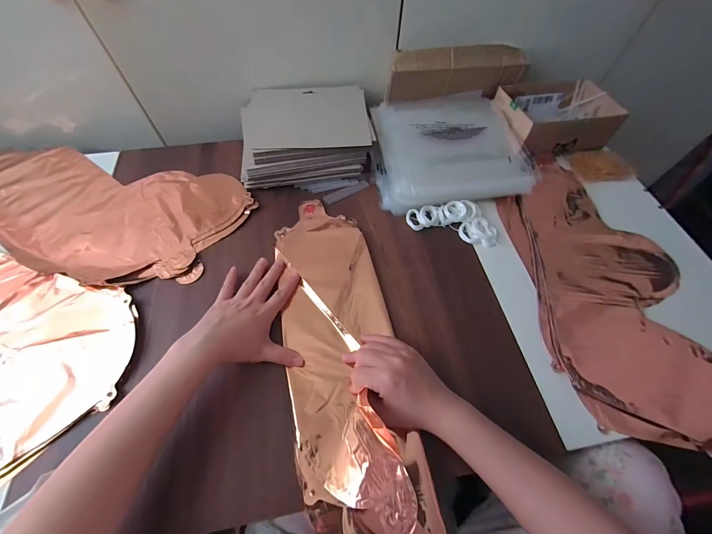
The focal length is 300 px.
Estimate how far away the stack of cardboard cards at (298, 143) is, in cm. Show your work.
Endpoints: (242, 136), (374, 136)
Actual size ≈ 23.2 cm
Size in the image = 374 - 242 = 132 px
Distance from the camera = focal length × actual size / size in the image = 300 × 23.2 / 132 = 52.7 cm
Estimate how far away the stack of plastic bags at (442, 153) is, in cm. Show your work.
Endpoints: (376, 184), (529, 159)
Actual size ≈ 27.4 cm
Size in the image = √((529 - 376)² + (184 - 159)²) = 155 px
Distance from the camera = focal length × actual size / size in the image = 300 × 27.4 / 155 = 53.0 cm
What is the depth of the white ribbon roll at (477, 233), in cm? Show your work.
Endpoints: (457, 232), (496, 232)
Actual size ≈ 5.9 cm
Size in the image = 496 - 457 = 39 px
Distance from the camera = focal length × actual size / size in the image = 300 × 5.9 / 39 = 45.4 cm
